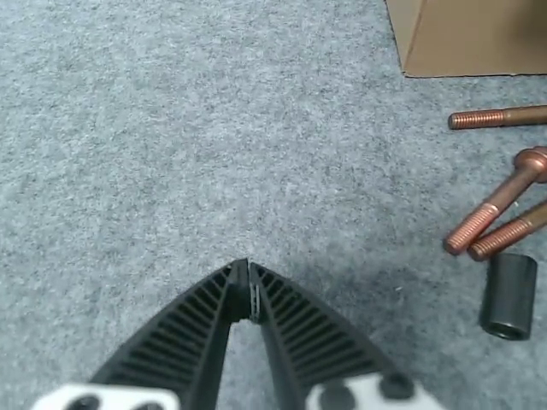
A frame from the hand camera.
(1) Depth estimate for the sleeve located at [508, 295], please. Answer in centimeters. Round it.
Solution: 16 cm.
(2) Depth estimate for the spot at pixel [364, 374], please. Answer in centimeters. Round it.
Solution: 8 cm.
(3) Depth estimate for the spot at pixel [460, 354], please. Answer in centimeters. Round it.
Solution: 17 cm.
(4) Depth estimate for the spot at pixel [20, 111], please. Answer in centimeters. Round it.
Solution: 25 cm.
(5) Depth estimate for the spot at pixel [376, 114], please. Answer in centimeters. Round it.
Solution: 23 cm.
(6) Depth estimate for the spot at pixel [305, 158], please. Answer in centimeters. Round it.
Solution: 22 cm.
